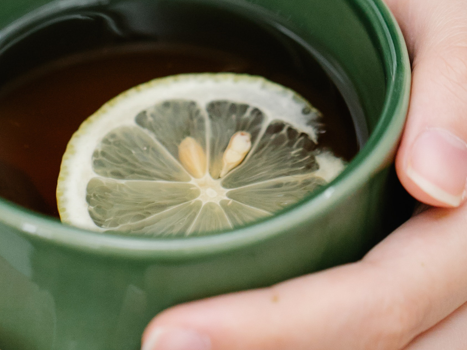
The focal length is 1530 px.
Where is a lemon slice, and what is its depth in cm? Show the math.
Location: (193, 156)
Edge pixels: (59, 179), (318, 137)
Size in pixels = √((318 - 59)² + (179 - 137)²) = 262 px
Real size ≈ 5.2 cm
Distance from the camera = focal length × real size / size in pixels = 1530 × 5.2 / 262 = 30.4 cm
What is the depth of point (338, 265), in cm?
26.8
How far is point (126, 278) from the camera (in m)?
0.247
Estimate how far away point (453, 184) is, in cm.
27.3
